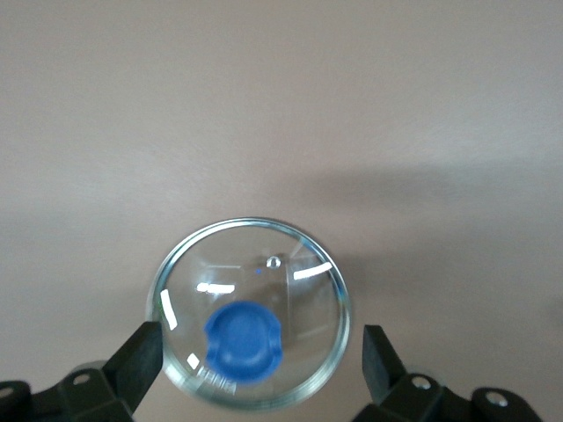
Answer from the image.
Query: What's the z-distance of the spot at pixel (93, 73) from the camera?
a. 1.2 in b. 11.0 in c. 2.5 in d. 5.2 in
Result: b. 11.0 in
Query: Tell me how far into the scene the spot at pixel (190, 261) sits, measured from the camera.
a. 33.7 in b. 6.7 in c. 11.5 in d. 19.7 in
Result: c. 11.5 in
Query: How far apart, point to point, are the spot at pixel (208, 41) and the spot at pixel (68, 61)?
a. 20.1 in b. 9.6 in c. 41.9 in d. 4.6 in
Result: d. 4.6 in
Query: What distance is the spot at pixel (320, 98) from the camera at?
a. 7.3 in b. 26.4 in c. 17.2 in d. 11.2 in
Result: d. 11.2 in
